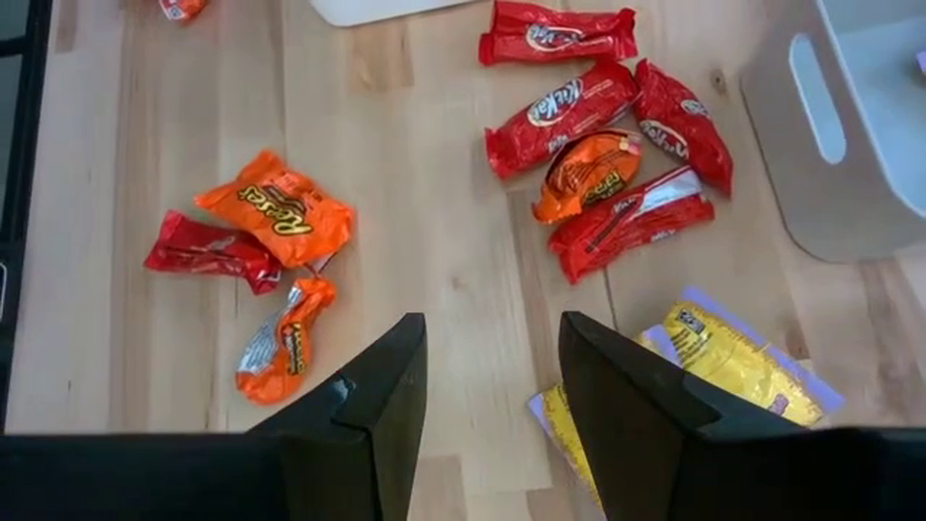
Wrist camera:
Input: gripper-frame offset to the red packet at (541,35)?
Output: right by 3.5 cm; up by 8.0 cm; forward by 20.1 cm
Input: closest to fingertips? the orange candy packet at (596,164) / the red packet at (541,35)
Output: the orange candy packet
